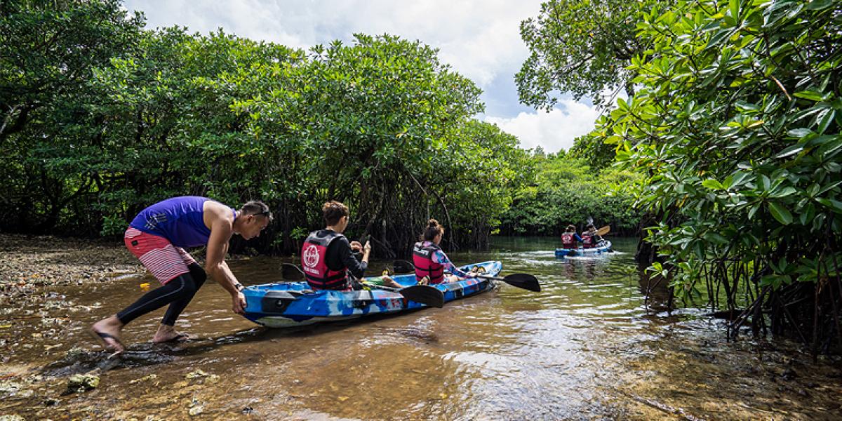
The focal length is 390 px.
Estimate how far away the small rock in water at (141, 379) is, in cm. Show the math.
Edge pixels: (128, 382), (156, 376)
Actual size ≈ 20.0 cm
Size in pixels = √((156 − 128)² + (382 − 376)²) = 29 px
Depth = focal length × actual size ÷ size in pixels = 390 × 20.0 ÷ 29 = 269.0 cm
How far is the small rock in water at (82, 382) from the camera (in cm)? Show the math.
Edge pixels: (66, 385), (100, 378)
Actual size ≈ 22.3 cm
Size in pixels = √((100 − 66)² + (385 − 378)²) = 35 px
Depth = focal length × actual size ÷ size in pixels = 390 × 22.3 ÷ 35 = 248.5 cm
